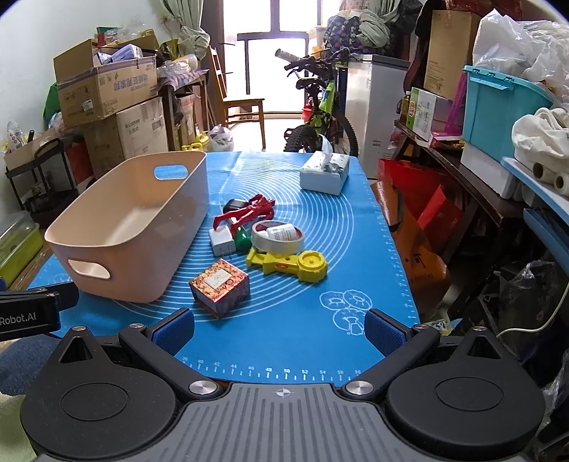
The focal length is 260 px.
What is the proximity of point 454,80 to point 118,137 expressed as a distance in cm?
140.5

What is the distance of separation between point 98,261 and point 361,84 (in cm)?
174.2

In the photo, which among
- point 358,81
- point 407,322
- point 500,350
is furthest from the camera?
point 358,81

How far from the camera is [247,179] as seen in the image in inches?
24.55

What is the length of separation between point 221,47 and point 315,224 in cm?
241.6

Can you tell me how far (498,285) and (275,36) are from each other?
3.24 metres

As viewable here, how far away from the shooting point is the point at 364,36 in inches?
54.92

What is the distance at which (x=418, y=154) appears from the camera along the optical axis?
47.72 inches

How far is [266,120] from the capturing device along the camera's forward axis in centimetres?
287.3

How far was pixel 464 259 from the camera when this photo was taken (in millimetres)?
769

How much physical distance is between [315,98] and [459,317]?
1.04 metres

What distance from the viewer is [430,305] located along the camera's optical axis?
0.80 metres

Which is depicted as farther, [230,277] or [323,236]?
[323,236]

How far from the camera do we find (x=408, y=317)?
1.037 ft

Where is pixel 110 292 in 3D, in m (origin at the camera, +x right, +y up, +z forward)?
(-0.241, -0.059, 0.312)

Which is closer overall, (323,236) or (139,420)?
(139,420)

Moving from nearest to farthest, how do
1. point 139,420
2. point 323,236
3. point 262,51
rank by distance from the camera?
point 139,420
point 323,236
point 262,51

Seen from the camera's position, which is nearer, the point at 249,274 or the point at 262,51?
the point at 249,274

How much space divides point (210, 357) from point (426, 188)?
1118 mm

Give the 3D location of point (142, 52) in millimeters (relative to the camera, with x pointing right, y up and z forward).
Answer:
(-710, 1002, 914)

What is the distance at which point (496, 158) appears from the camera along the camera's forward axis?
1.826ft

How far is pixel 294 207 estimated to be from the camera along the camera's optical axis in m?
0.52

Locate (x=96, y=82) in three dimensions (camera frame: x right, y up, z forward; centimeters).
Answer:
(-71.3, 64.3, 67.1)
